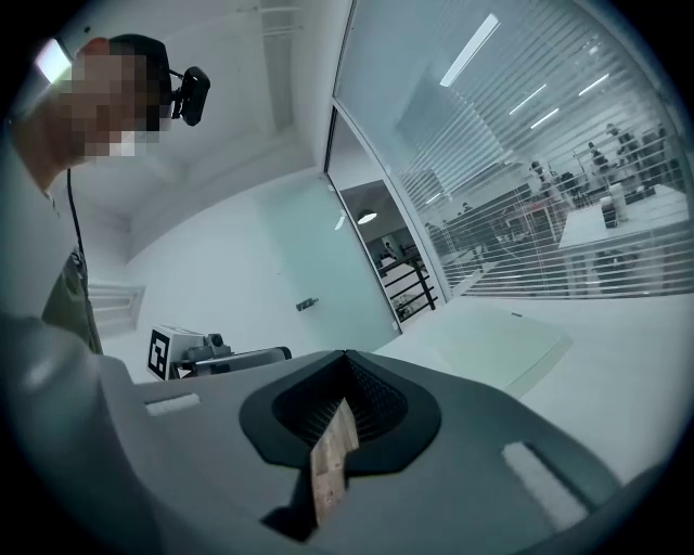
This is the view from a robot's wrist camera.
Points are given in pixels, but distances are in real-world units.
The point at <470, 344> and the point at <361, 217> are 3.5m apart.
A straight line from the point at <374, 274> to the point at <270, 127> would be 2.4m long.
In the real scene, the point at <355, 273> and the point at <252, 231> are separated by 1.2m, point to point.
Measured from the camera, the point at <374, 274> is 1.7m away.
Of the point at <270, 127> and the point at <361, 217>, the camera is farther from the point at <361, 217>.
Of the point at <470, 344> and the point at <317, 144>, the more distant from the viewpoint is the point at <317, 144>.
